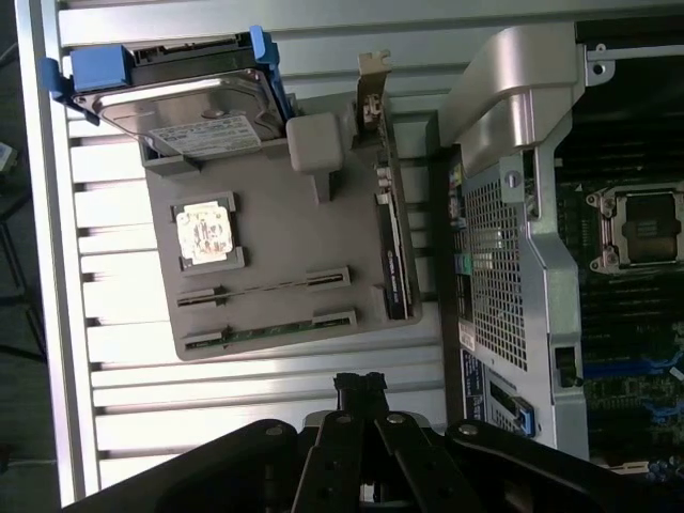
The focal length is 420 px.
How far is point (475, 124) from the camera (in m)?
0.265
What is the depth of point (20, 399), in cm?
126.7
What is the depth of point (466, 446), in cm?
9.8
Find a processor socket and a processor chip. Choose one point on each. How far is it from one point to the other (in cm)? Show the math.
Processor socket: at (642, 216), depth ~ 35.2 cm
Processor chip: at (205, 234), depth ~ 34.8 cm
Offset in the image plane ~ 36.8 cm
Depth offset = 35.2 - 34.8 = 0.4 cm
Total distance = sqrt(offset in the image plane**2 + depth offset**2) = sqrt(36.8**2 + 0.4**2) = 36.8 cm
